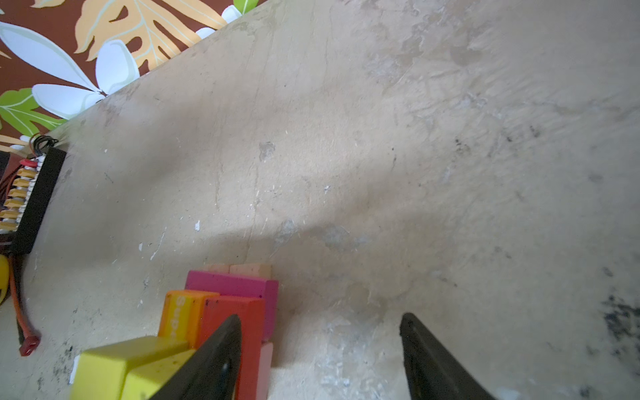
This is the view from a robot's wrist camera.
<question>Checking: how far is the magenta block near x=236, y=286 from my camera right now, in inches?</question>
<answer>Close to 5 in.</answer>
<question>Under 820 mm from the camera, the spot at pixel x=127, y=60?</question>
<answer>Yes.</answer>
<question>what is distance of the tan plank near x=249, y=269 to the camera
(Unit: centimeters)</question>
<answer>About 15 cm.</answer>
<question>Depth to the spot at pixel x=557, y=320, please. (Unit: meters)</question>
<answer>Around 0.10 m.</answer>
